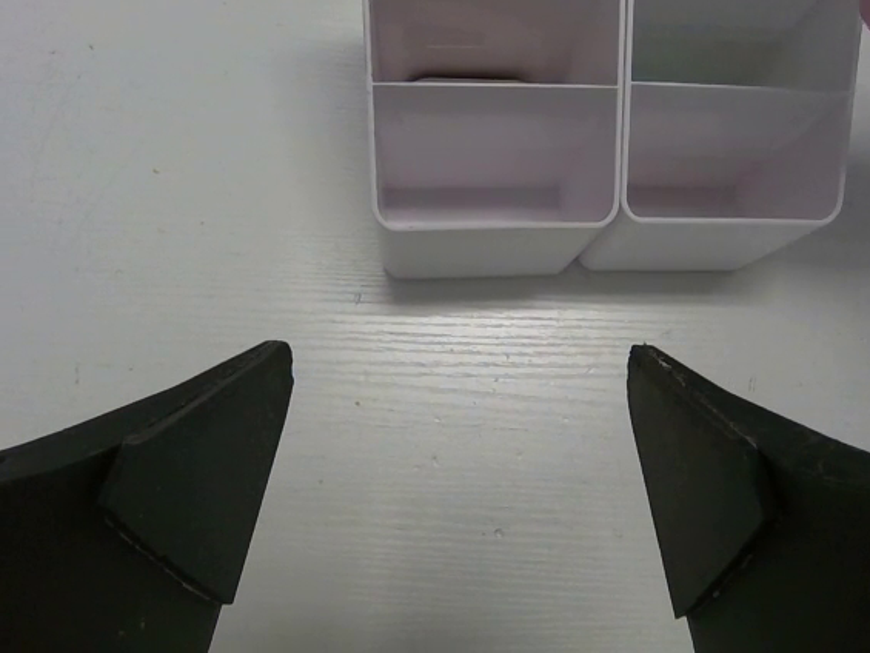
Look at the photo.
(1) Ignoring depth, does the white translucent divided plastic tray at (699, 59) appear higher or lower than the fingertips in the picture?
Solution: In the picture, the white translucent divided plastic tray at (699, 59) appears higher than the fingertips.
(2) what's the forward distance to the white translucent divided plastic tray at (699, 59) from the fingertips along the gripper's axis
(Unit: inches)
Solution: Around 7.5 inches forward.
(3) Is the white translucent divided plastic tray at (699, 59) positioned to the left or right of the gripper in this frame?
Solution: Pretty sure it's right.
